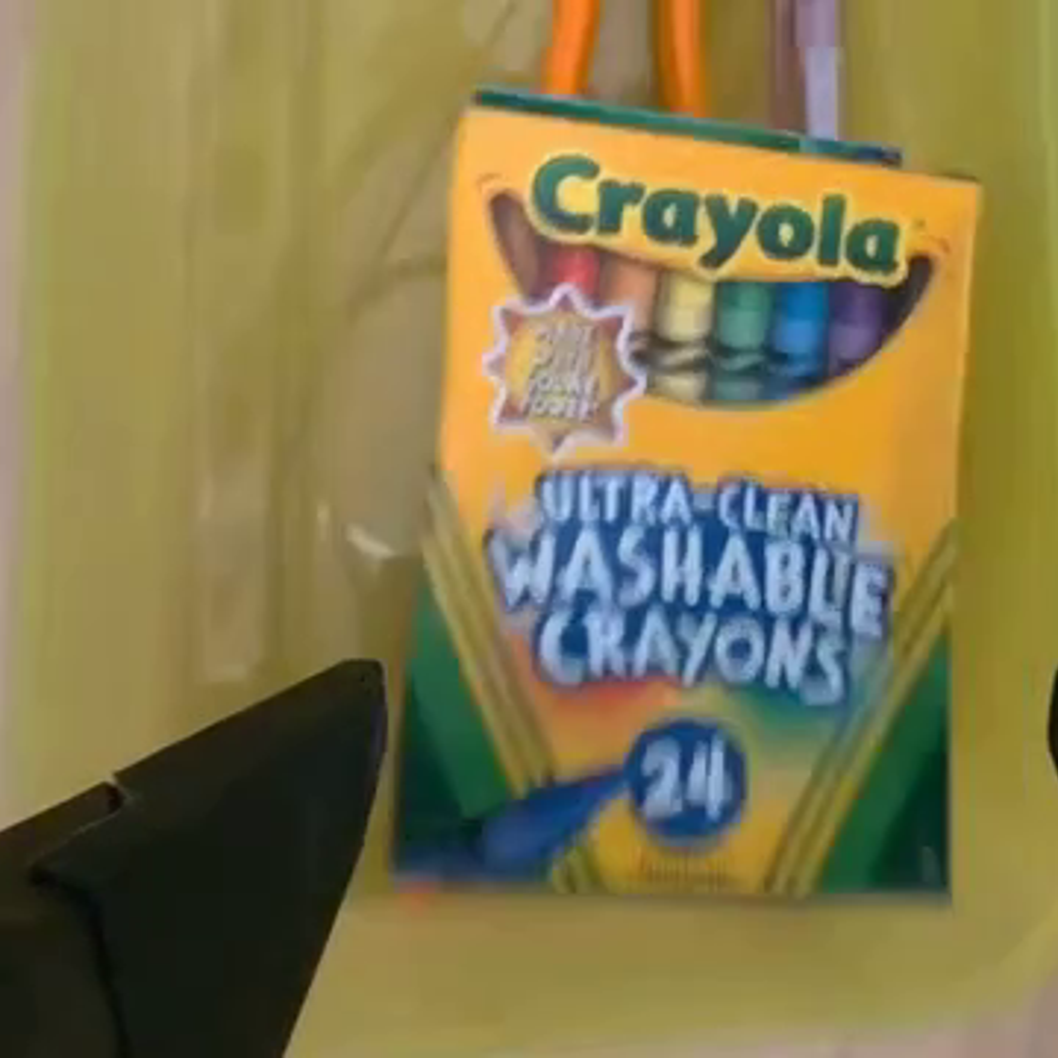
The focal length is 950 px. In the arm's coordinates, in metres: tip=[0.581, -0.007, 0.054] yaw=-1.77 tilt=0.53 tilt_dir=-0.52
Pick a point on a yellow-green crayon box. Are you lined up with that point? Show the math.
Yellow-green crayon box: pixel (677, 733)
Spot straight below the gripper: (699, 692)
Offset right in the image ≈ -0.003 m
Offset up in the image ≈ -0.005 m
Image right, in the arm's axes = (cos(yaw), sin(yaw)) = (cos(-1.77), sin(-1.77)) = (-0.198, -0.980)
Image up, in the arm's axes = (-sin(yaw), cos(yaw)) = (0.980, -0.198)
Move = offset right * image right + offset up * image up = -0.003 * (-0.198, -0.980) + (-0.005) * (0.980, -0.198) = (-0.004, 0.004) m
Goal = tip + move = (0.581, -0.007) + (-0.004, 0.004) = (0.577, -0.003) m
Distance to move = sqrt((-0.004)^2 + 0.004^2) = 0.006 m
Lined up (within 0.02 m)? 0.006 < 0.02, so yes
